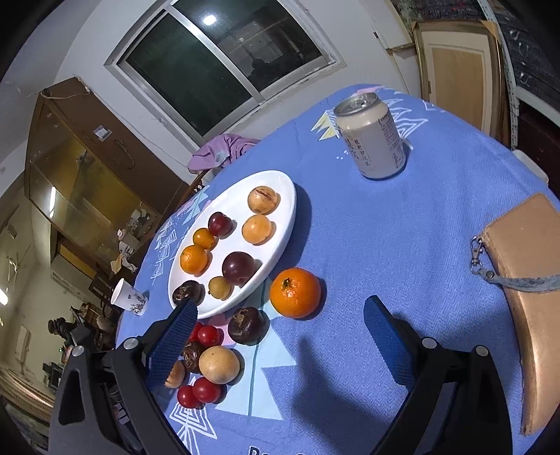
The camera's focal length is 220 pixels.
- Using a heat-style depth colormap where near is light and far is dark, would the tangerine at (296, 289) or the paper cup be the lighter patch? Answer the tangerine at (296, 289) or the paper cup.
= the tangerine
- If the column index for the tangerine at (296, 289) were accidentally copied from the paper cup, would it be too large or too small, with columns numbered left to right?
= too small
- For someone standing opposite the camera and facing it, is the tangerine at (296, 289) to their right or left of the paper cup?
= left
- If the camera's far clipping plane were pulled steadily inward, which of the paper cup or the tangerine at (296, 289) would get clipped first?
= the paper cup
